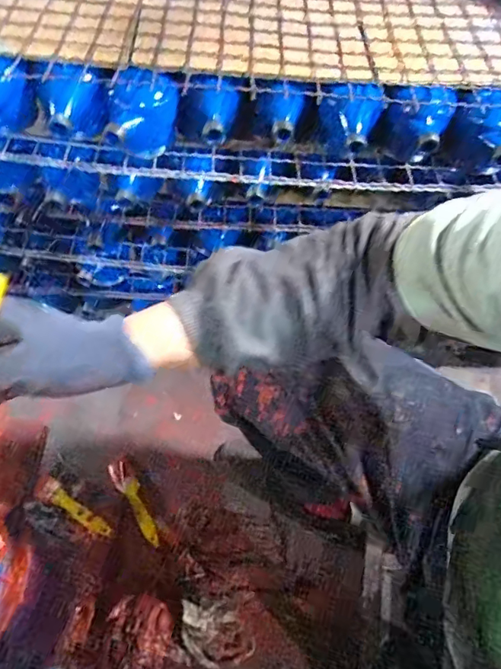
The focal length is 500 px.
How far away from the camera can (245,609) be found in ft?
2.446

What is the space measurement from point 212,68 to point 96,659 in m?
0.765

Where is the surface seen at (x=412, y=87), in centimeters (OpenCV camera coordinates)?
(18.8, -28.7, 59.2)

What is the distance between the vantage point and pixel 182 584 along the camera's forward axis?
0.745 metres

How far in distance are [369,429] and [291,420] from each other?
0.081 m

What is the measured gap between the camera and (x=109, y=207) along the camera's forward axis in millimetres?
707

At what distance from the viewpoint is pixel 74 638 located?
2.176 feet

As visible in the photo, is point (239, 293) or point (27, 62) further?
point (27, 62)

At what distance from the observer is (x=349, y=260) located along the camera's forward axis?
402 millimetres

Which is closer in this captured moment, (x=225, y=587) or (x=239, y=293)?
(x=239, y=293)

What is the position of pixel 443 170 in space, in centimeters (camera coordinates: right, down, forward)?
(25.4, -21.5, 66.9)

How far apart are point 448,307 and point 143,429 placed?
2.346 feet

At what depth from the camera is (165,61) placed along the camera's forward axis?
0.570 meters

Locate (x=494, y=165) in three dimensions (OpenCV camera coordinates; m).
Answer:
(0.310, -0.214, 0.648)

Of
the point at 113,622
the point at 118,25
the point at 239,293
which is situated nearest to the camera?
the point at 239,293

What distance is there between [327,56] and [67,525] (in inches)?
29.52

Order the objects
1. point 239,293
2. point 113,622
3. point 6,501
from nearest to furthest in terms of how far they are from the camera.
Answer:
point 239,293 → point 6,501 → point 113,622

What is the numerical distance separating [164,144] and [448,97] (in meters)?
0.340

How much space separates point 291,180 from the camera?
0.632 metres

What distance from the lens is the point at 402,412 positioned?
1.686ft

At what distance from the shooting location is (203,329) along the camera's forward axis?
1.219 ft

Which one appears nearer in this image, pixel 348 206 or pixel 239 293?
pixel 239 293

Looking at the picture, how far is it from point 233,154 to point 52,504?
57.5 cm
